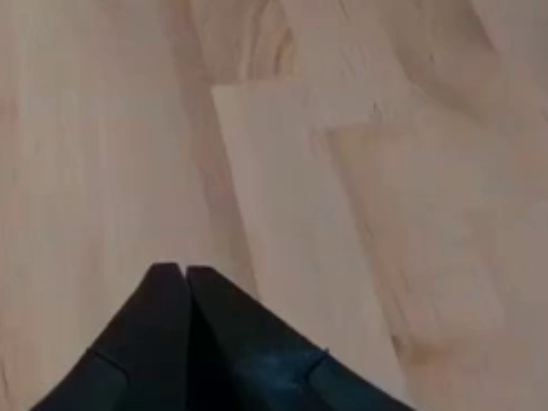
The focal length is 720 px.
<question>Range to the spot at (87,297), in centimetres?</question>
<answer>29.2 centimetres, roughly.</answer>
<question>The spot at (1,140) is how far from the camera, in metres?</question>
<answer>The depth is 0.324 metres.</answer>
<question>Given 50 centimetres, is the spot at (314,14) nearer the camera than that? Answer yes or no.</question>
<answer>yes</answer>
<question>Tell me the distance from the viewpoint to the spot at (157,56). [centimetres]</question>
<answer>Roughly 35.5 centimetres.</answer>
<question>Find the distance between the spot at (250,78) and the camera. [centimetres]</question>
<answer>Close to 35.3 centimetres.</answer>
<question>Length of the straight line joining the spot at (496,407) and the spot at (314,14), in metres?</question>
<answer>My estimate is 0.203 metres.</answer>
